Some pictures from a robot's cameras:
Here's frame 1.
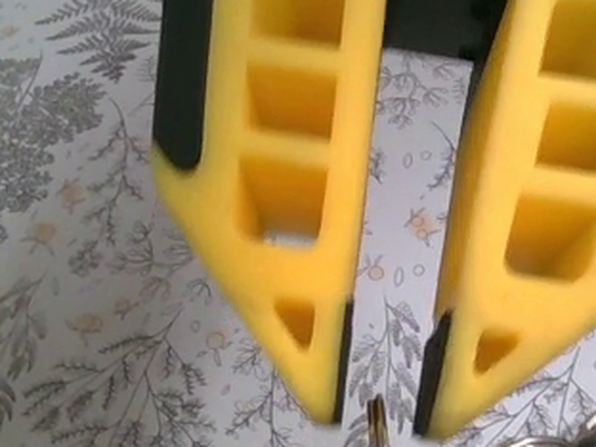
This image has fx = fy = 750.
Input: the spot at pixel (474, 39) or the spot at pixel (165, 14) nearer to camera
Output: The spot at pixel (165, 14)
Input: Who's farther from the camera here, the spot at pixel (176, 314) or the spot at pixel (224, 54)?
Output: The spot at pixel (176, 314)
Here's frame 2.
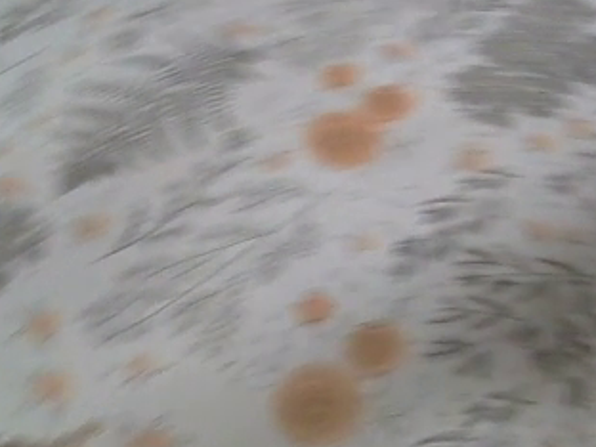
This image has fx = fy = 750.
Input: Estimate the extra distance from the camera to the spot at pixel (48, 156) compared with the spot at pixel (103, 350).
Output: ~7.9 cm
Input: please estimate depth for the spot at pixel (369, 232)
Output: ~41.2 cm
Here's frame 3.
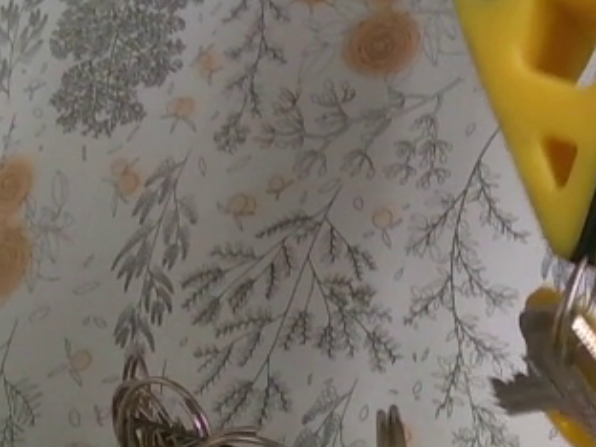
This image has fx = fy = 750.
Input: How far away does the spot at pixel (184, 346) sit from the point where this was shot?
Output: ~32.9 cm
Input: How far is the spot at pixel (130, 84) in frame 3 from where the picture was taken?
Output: ~40.4 cm
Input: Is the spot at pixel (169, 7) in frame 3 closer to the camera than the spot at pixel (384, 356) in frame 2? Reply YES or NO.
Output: NO
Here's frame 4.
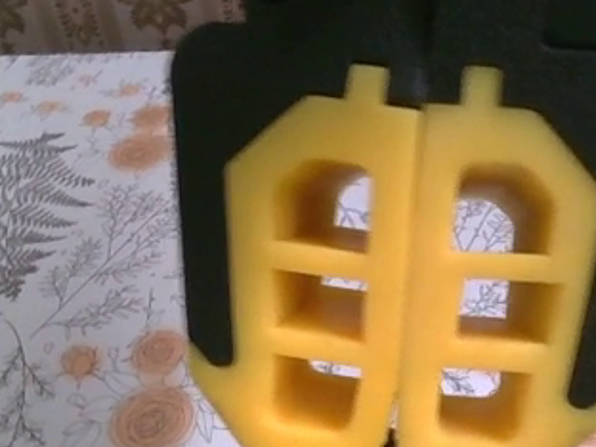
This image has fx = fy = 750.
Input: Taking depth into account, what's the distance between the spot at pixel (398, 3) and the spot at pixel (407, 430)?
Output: ~4.8 cm
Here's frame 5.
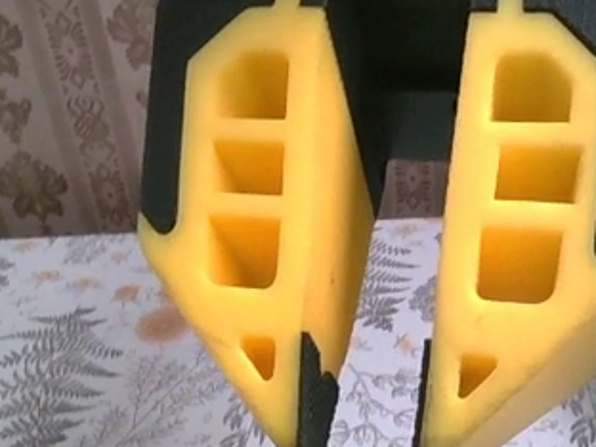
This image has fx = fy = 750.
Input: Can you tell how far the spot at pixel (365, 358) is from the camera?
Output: ~48.2 cm
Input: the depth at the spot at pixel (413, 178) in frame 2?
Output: ~43.4 cm
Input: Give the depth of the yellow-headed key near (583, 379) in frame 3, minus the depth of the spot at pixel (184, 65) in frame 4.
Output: 2.2 cm
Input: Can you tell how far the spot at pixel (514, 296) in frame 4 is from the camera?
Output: ~8.7 cm
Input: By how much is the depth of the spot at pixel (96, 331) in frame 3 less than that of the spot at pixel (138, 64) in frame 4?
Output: 25.8 cm
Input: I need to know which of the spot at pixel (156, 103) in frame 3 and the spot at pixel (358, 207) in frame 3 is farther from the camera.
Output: The spot at pixel (156, 103) in frame 3
